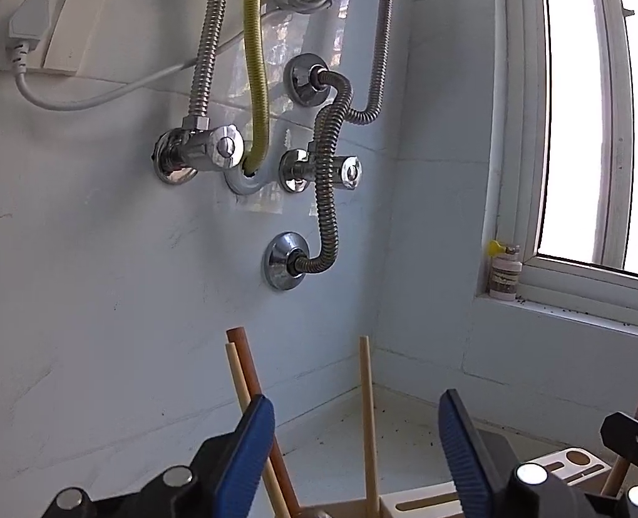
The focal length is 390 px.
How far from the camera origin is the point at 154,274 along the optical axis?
305mm

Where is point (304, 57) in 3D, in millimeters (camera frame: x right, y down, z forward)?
(-21, -223, 385)

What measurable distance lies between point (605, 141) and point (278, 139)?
488 mm

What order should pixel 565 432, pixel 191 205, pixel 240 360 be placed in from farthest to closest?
pixel 565 432, pixel 191 205, pixel 240 360

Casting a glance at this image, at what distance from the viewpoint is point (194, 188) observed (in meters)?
0.323

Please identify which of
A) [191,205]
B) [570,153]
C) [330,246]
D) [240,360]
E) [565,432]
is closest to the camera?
[240,360]

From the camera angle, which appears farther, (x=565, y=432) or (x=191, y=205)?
(x=565, y=432)

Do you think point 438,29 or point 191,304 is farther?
point 438,29

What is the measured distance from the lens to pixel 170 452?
328mm

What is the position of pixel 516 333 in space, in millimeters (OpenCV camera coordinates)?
(267, 96, 464)

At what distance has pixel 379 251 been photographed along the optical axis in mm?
573

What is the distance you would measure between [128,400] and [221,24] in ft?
1.078

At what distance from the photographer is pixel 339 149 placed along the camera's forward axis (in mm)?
465

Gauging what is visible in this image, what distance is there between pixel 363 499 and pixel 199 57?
0.326 metres

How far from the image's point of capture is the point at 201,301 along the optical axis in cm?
34.7

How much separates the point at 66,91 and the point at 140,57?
0.067m

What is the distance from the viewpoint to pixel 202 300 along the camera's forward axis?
34.7 centimetres

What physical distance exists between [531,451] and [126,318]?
52.4 centimetres

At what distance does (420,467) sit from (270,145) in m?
0.423

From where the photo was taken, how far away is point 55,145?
0.725ft

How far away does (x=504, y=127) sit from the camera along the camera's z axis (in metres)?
0.519

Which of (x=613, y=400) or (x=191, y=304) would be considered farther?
(x=613, y=400)

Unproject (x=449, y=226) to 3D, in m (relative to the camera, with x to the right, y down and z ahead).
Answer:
(0.184, -0.049, 0.526)
